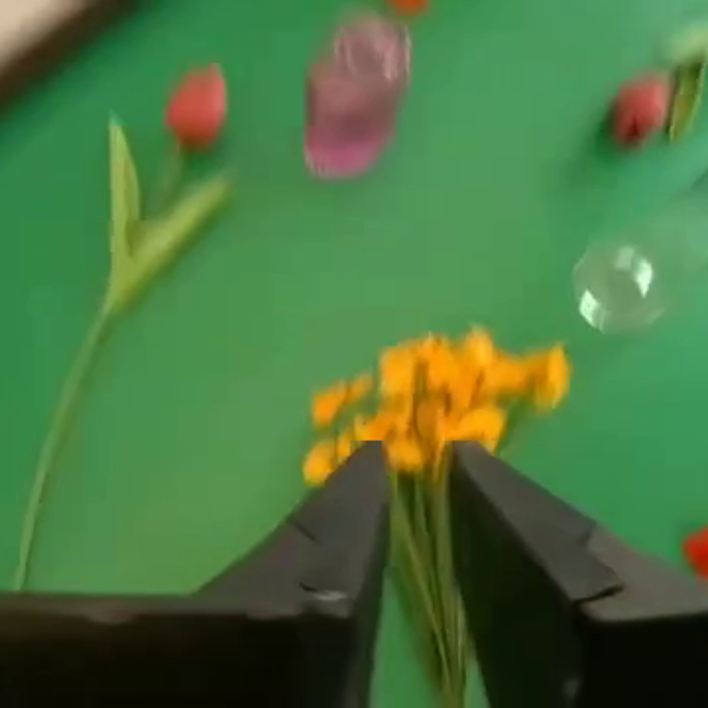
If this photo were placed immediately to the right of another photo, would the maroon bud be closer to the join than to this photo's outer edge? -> no
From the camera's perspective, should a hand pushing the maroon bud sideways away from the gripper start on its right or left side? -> left
